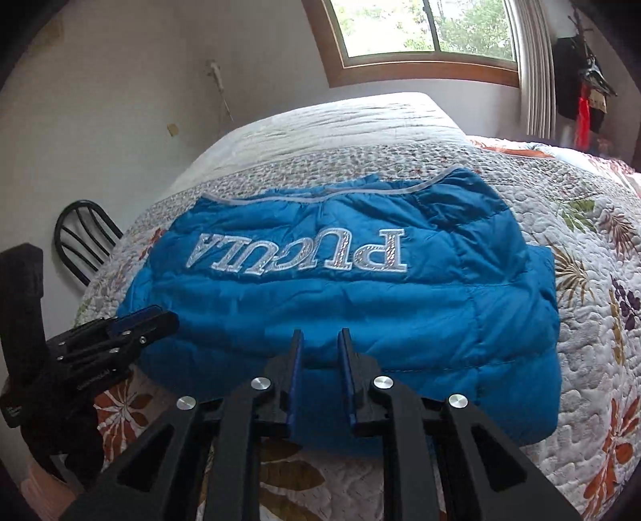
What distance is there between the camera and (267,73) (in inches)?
52.31

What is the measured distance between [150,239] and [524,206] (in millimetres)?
729

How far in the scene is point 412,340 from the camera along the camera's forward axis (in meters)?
0.132

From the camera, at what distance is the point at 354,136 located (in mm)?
524

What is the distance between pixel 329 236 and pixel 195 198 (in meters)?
0.472

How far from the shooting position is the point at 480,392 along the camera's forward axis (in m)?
0.106

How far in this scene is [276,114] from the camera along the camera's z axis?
1581mm

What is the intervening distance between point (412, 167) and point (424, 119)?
33.6cm

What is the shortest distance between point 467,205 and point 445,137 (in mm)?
371

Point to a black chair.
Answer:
(86,237)

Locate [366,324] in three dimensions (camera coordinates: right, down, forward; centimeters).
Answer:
(2.9, 3.2, 15.2)

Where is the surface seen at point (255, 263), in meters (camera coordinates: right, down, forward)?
(-0.059, -0.009, 0.218)

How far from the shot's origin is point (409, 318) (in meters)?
0.144

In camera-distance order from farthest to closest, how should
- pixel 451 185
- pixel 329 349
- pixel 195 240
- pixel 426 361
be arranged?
pixel 195 240
pixel 451 185
pixel 329 349
pixel 426 361

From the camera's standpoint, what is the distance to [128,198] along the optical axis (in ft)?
3.405

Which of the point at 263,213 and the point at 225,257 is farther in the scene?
the point at 263,213

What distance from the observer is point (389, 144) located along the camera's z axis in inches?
17.45

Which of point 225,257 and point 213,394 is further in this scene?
point 225,257
